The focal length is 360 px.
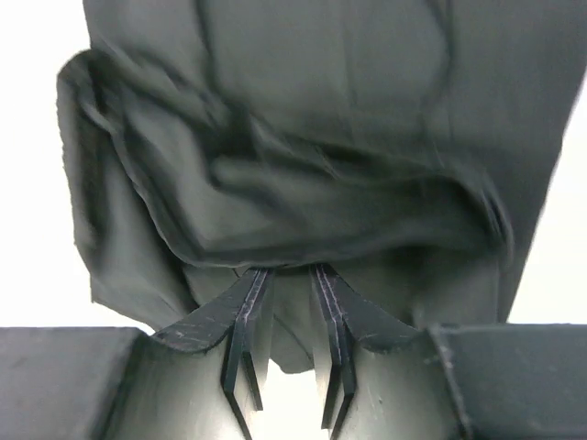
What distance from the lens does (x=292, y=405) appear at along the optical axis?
0.27m

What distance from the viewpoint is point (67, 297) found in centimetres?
37.2

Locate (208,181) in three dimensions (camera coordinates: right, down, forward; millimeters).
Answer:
(-43, -20, 187)

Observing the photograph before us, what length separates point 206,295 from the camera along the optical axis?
192 millimetres

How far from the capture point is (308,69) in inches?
6.56

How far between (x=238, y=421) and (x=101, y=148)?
0.578 ft

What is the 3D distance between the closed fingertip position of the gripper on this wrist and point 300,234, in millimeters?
34

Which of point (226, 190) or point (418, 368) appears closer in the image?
point (418, 368)

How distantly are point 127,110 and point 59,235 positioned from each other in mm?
211

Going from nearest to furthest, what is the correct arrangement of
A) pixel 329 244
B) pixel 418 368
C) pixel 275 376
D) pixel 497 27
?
pixel 418 368 < pixel 497 27 < pixel 329 244 < pixel 275 376

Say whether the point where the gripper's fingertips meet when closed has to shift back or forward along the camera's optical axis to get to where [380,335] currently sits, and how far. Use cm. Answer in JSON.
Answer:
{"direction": "back", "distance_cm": 7.8}

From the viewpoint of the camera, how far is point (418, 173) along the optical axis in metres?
0.16

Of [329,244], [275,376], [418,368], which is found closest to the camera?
[418,368]

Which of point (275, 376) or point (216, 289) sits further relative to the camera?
point (275, 376)

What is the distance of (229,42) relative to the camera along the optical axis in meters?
0.18

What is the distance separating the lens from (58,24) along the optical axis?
256 millimetres

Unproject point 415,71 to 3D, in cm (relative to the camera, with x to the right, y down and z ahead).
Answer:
(5.2, -6.3, 15.2)

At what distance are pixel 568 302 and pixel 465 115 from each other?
9.9 centimetres

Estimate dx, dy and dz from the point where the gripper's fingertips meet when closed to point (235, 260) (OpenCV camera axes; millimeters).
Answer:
(-26, 3, 36)

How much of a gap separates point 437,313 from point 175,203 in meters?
0.14

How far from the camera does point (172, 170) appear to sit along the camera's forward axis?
0.19 metres

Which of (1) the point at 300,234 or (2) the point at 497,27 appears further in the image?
(1) the point at 300,234

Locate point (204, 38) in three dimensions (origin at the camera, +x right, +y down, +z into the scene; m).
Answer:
(-0.043, -0.090, 0.178)

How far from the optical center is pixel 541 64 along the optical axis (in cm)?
13.8

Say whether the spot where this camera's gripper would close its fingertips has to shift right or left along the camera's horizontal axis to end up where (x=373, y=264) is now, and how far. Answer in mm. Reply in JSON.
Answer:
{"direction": "right", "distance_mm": 43}

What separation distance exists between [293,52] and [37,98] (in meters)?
0.24

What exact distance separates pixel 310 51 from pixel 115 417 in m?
0.17
